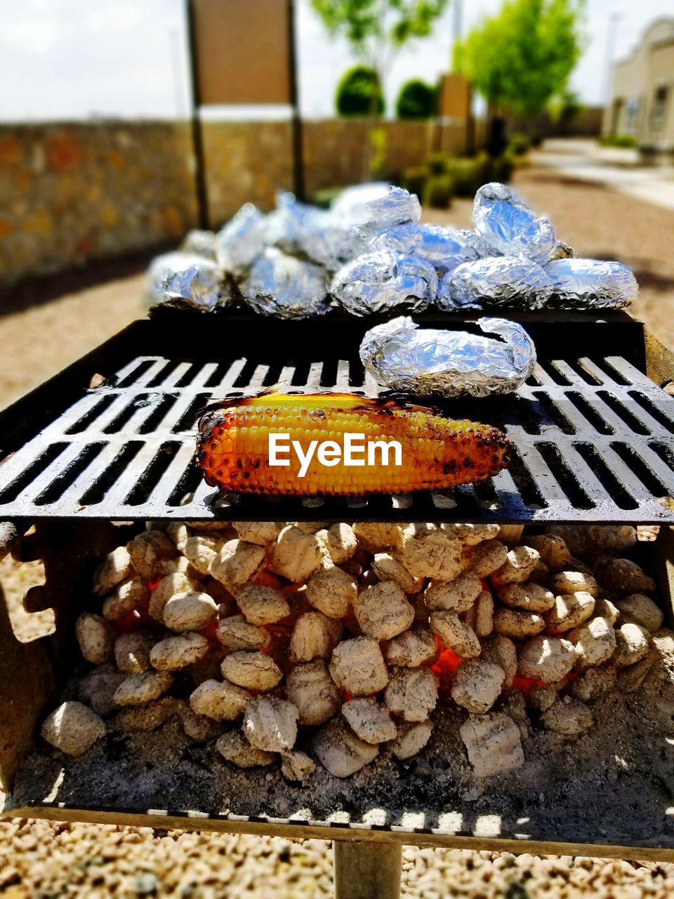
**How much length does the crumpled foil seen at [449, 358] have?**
about 11.7 centimeters

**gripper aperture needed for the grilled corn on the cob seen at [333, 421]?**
about 5.9 centimeters

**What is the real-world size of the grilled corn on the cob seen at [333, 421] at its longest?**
about 18.2 centimeters

